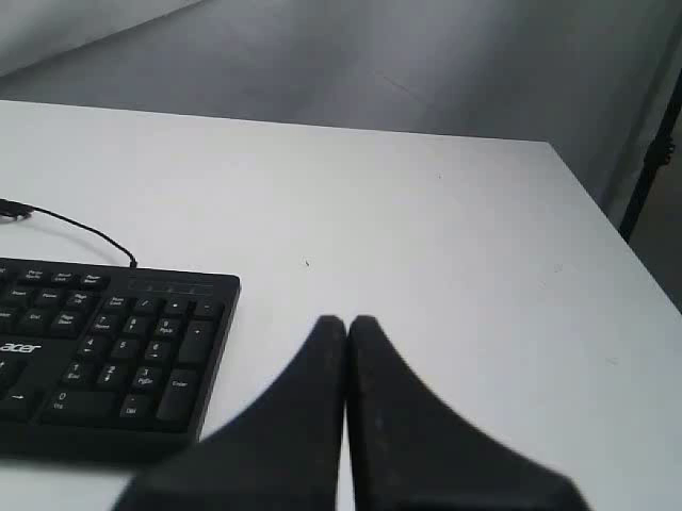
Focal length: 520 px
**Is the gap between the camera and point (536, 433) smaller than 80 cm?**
Yes

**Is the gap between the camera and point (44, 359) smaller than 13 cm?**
No

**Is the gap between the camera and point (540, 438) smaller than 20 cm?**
No

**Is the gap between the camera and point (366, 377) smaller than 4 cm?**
No

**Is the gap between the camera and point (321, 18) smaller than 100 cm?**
Yes

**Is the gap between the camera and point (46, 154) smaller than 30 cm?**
No

